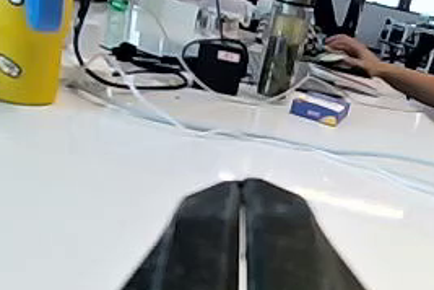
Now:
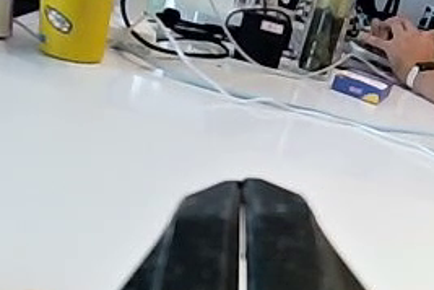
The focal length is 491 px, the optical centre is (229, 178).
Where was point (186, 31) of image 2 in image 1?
[145, 63]
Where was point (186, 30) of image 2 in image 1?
[145, 61]
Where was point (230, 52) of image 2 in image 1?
[188, 83]
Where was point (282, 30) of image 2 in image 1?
[238, 58]
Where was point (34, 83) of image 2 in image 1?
out of view
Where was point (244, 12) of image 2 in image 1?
[200, 42]
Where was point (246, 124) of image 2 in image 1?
[200, 159]
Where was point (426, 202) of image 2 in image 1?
[378, 228]
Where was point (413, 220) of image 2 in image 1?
[364, 249]
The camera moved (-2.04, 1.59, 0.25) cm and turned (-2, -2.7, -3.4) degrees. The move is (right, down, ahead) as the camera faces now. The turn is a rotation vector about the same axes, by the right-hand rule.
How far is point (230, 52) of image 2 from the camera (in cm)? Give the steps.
In image 1: (188, 83)
Lens distortion: small
Without the rotation = (188, 83) rotated by (2, 2.7, 3.4) degrees = (217, 64)
Parallax in x = 217 - 230 = -13 px
Pixels from centre = 217 - 229 = -12 px
Depth = (focal length * move right - pixels from centre * move ahead) / parallax = (491 * (-2.04) - (-12) * 0.25) / (-13) = (-1001.64 - (-3)) / (-13) = -998.64 / (-13) = 76.8 cm
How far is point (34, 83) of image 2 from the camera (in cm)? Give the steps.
In image 1: out of view, so can't triangulate
Depth ~ 43.0 cm
